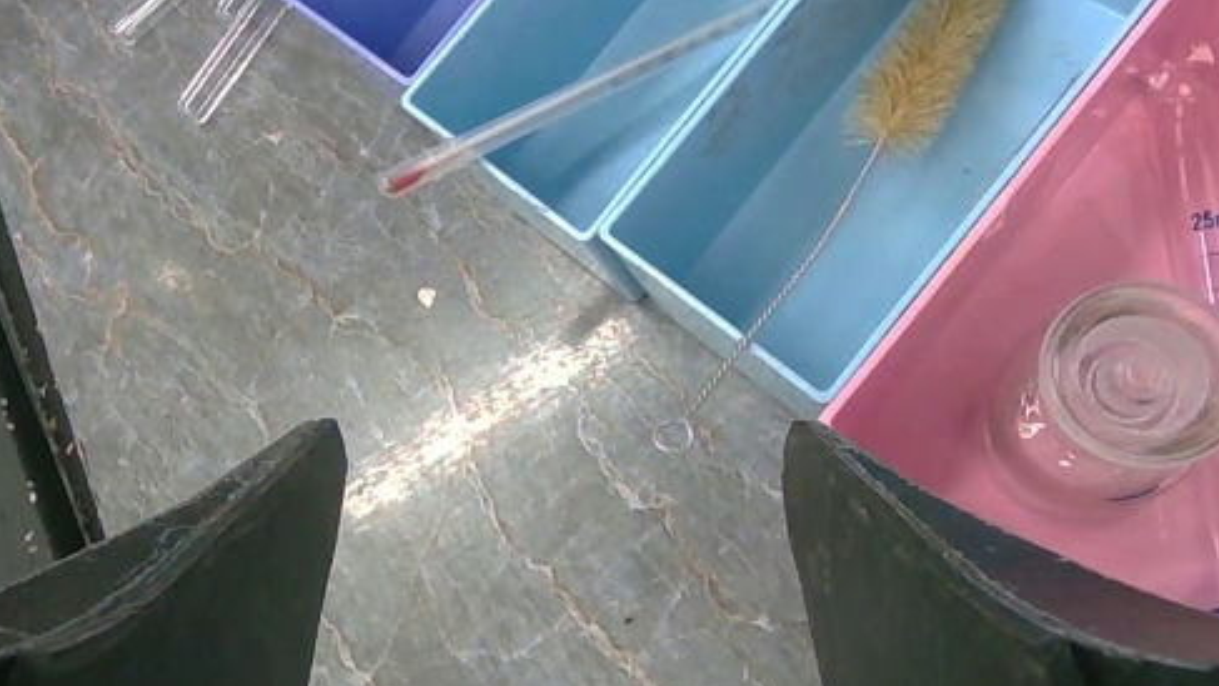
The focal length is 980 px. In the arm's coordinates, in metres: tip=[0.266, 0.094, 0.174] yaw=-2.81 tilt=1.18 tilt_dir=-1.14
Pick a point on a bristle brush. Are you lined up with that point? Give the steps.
Bristle brush: at (919, 73)
Spot straight below the gripper: (700, 543)
Error right in the image ≈ 0.075 m
Error up in the image ≈ 0.121 m
Image right, in the arm's axes = (cos(yaw), sin(yaw)) = (cos(-2.81), sin(-2.81)) = (-0.946, -0.326)
Image up, in the arm's axes = (-sin(yaw), cos(yaw)) = (0.326, -0.946)
Move = error right * image right + error up * image up = 0.075 * (-0.946, -0.326) + 0.121 * (0.326, -0.946) = (-0.032, -0.139) m
New position = tip + move = (0.266, 0.094) + (-0.032, -0.139) = (0.234, -0.045) m
Length of the move = sqrt((-0.032)^2 + (-0.139)^2) = 0.143 m
Lined up (within 0.02 m)? 0.143 >= 0.02, so no
